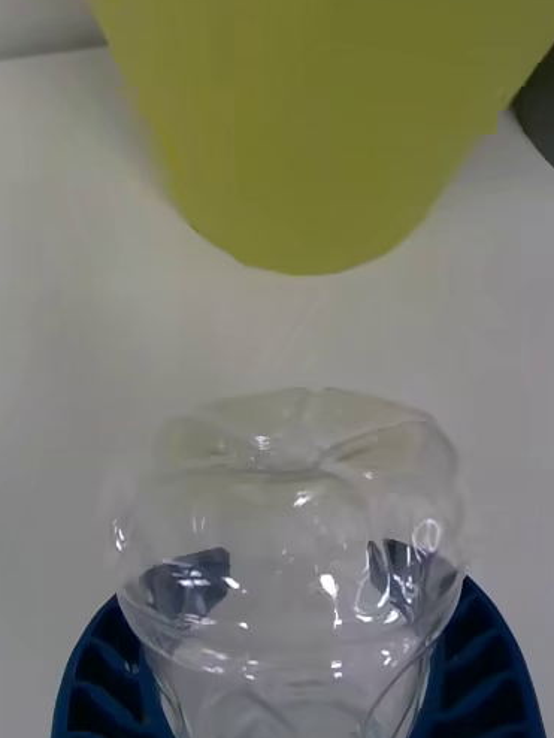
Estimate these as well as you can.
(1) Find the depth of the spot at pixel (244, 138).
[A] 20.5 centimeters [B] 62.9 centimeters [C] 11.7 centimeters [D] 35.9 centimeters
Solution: A
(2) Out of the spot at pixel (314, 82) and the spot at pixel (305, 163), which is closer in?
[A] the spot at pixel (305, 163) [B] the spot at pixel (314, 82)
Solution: B
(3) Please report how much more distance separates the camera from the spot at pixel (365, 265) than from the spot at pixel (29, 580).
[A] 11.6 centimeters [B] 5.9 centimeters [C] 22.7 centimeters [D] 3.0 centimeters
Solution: B
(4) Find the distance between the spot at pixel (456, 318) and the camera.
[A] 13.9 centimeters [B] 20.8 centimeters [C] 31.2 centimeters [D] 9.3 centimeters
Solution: C
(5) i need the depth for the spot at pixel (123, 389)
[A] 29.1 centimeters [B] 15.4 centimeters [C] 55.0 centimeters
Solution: A
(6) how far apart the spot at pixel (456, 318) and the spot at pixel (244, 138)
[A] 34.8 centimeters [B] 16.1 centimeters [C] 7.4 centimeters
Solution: B
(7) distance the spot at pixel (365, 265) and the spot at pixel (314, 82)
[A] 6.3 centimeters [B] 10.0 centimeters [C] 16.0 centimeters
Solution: C
